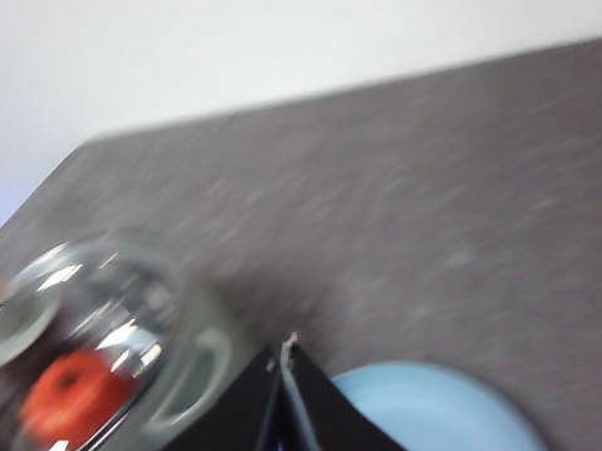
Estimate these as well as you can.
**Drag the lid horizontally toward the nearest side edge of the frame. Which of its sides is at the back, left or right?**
right

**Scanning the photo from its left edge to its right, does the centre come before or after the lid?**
after

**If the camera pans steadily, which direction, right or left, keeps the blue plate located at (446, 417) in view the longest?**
right

